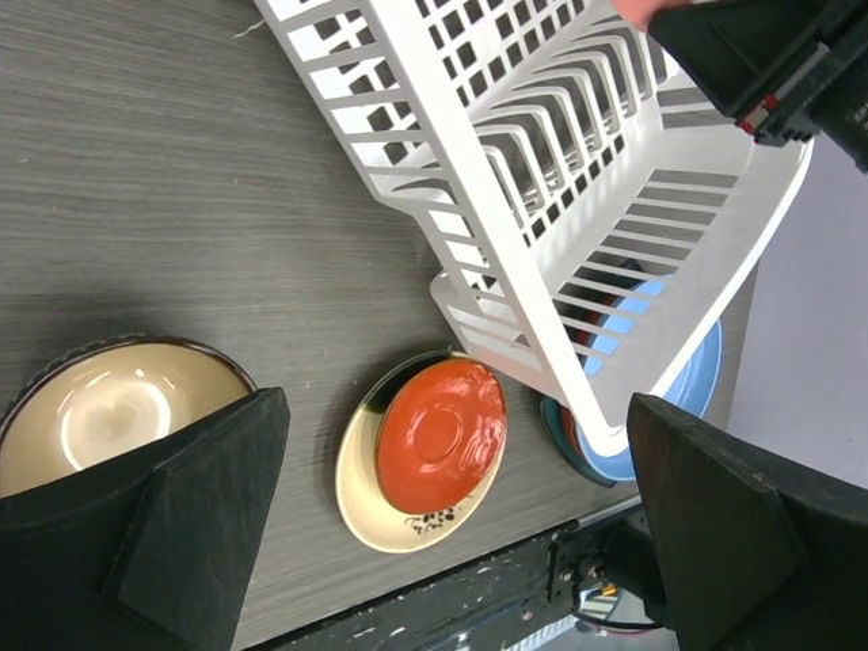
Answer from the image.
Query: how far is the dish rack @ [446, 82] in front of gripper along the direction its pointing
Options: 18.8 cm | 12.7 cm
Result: 12.7 cm
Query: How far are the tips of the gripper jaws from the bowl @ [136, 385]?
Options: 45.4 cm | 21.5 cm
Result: 21.5 cm
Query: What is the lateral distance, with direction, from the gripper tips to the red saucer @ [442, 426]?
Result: 1.3 cm left
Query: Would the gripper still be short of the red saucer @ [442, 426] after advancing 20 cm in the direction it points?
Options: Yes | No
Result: No
